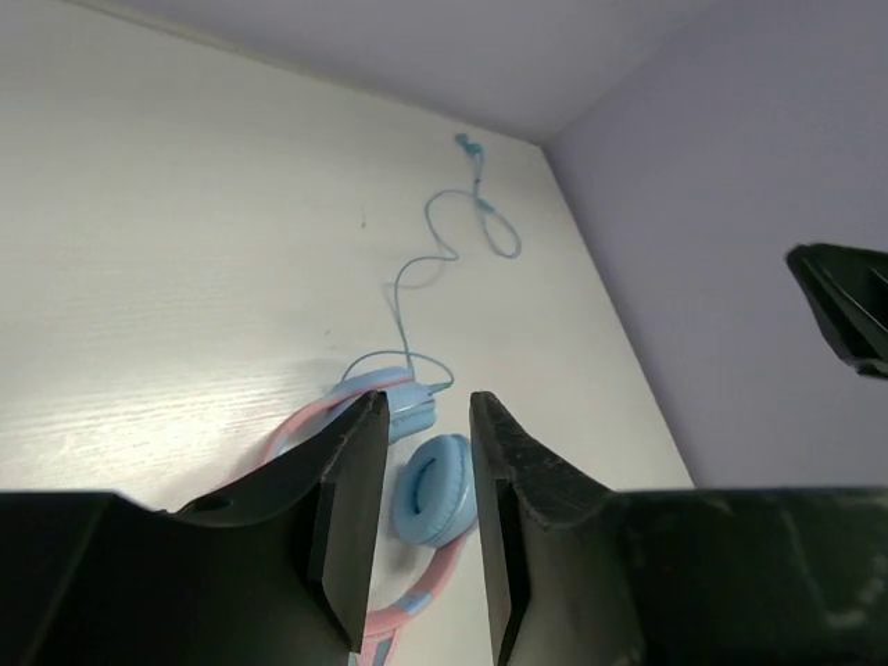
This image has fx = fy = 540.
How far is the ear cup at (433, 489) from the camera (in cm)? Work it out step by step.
Physical size ≈ 8.1 cm
Edge pixels: (433, 437), (433, 547)
Size in the image = 547 − 437 = 110 px
Distance from the camera = focal length × physical size ÷ size in the image = 540 × 8.1 ÷ 110 = 39.8 cm
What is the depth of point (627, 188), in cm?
84.5
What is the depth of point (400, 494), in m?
0.431
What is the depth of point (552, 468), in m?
0.090
